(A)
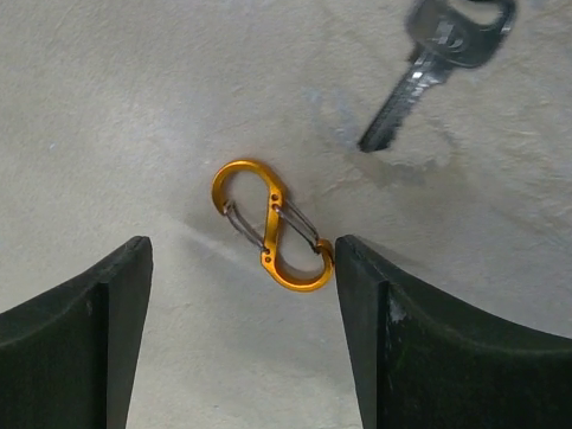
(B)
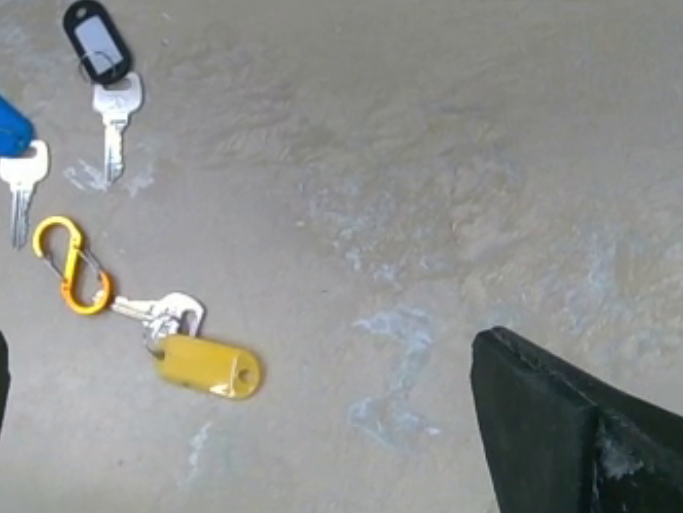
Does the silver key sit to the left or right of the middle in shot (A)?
Right
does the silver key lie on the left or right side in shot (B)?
Left
